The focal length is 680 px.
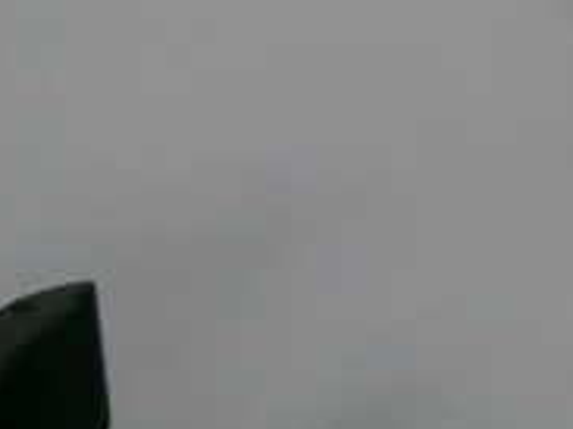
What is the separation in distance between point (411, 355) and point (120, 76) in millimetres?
147

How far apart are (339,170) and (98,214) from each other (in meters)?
0.079

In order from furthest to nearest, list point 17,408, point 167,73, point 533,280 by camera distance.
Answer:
1. point 167,73
2. point 533,280
3. point 17,408

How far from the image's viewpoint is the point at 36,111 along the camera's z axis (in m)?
0.234

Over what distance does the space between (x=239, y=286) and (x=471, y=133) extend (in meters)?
0.116

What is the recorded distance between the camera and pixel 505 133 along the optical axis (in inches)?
10.17

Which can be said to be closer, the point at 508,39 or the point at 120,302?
the point at 120,302

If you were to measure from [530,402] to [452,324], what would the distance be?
0.030 meters

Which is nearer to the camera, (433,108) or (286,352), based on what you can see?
(286,352)

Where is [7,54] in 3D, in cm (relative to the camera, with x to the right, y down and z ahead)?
(-9.9, -5.6, 25.3)

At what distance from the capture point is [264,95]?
0.839 feet

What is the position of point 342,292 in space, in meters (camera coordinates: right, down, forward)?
(0.016, 0.023, 0.194)

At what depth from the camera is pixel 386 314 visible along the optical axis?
7.50 inches

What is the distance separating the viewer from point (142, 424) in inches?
6.28

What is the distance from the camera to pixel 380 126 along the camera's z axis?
0.252 m

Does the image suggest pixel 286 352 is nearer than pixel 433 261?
Yes

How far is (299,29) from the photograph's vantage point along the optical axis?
0.290 m

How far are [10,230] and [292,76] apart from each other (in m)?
0.121

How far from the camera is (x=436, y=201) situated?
22.6 cm

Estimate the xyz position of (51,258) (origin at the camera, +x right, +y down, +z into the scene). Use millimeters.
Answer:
(-64, 12, 191)

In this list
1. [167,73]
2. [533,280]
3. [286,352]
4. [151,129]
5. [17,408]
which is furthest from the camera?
[167,73]

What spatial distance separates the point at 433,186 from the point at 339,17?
4.22 inches

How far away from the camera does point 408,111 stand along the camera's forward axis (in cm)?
26.0
